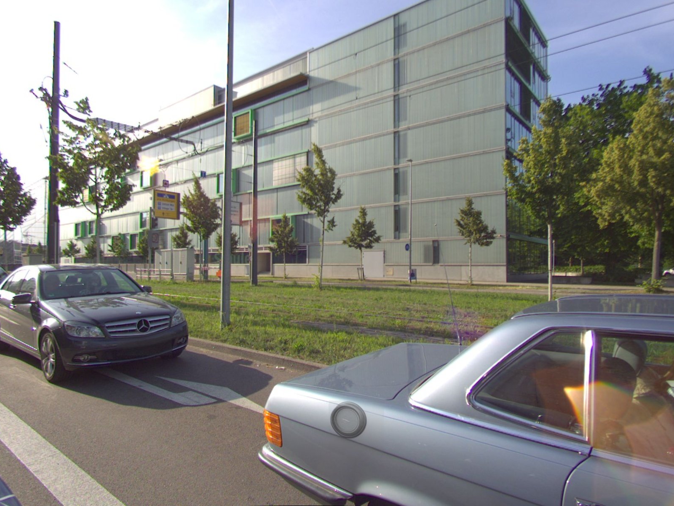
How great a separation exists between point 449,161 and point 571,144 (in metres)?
26.5

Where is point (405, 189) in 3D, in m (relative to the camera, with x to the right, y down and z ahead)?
(6.68, -6.01, 41.75)

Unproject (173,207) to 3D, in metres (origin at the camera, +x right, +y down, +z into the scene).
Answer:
(-14.24, -3.87, 35.68)

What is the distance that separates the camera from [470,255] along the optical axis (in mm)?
37899

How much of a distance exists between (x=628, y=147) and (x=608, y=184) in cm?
206

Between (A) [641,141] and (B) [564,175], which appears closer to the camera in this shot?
(B) [564,175]

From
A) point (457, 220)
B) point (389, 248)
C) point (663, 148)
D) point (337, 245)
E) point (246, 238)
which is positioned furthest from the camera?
point (246, 238)

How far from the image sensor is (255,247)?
2333 cm

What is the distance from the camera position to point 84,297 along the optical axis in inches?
258

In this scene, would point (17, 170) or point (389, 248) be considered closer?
point (17, 170)

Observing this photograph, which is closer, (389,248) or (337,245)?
(389,248)

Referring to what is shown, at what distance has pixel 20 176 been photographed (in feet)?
60.6

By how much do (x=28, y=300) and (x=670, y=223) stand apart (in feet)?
103

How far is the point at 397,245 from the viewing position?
4220 cm

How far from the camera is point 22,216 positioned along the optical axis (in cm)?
1857

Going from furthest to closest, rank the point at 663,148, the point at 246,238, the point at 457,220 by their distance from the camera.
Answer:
the point at 246,238
the point at 457,220
the point at 663,148

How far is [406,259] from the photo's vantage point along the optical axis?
136 feet

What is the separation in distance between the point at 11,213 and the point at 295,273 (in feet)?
112

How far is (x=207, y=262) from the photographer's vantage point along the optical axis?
39003 mm

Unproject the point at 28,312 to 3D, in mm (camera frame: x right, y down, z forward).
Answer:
(-4175, 787, 5392)

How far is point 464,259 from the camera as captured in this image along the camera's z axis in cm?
3815

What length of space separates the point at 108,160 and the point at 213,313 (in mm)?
5747

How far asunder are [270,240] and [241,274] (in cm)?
1432
